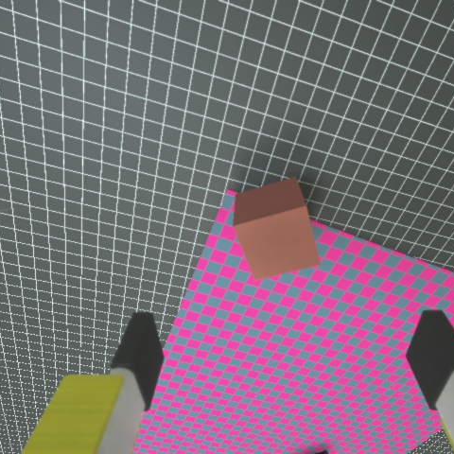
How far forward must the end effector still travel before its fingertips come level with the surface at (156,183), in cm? Around 11.4 centimeters to go.
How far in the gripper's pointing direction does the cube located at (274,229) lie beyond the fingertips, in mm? 71 millimeters.
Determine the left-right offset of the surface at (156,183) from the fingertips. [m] 0.078 meters left or so.
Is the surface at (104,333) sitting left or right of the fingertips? Should be left.
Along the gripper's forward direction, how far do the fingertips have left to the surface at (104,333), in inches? 4.3 inches from the fingertips.
